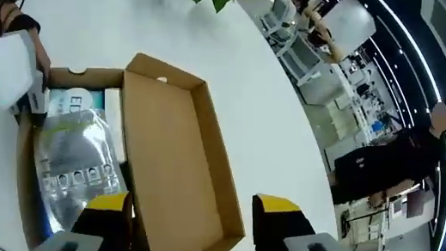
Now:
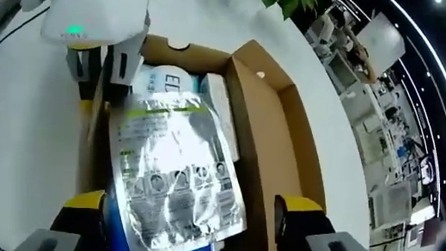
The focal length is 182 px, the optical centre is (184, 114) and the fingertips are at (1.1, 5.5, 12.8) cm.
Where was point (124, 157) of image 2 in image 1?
[42, 164]
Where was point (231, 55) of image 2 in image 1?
[124, 70]
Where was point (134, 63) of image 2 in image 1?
[41, 98]
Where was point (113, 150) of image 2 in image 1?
[36, 160]
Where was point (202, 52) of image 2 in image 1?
[98, 73]
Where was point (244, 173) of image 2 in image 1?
[128, 172]
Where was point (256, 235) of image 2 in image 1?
[139, 223]
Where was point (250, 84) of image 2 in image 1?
[139, 94]
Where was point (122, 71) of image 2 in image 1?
[36, 104]
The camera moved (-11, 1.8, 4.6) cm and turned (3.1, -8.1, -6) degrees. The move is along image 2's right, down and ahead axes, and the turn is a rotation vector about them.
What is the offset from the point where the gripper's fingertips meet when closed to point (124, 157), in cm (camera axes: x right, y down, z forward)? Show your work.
In image 1: (42, 164)
Lens distortion: too large to triangulate
Depth ≈ 14.8 cm
Right of the camera ≈ -5.2 cm
Down from the camera ≈ 3.7 cm
From the fingertips = (right, down, depth) − fingertips = (-5.2, 3.7, 14.8) − (1.1, 5.5, 12.8) = (-6.3, -1.8, 2.0) cm
If I closed now, would that point be between the fingertips? no
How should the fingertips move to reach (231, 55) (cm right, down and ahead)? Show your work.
In image 1: (124, 70)
Lens distortion: too large to triangulate
Depth ≈ 22.9 cm
Right of the camera ≈ 6.3 cm
Down from the camera ≈ -7.9 cm
From the fingertips = (right, down, depth) − fingertips = (6.3, -7.9, 22.9) − (1.1, 5.5, 12.8) = (5.2, -13.4, 10.1) cm
If I closed now, would that point be between the fingertips? no
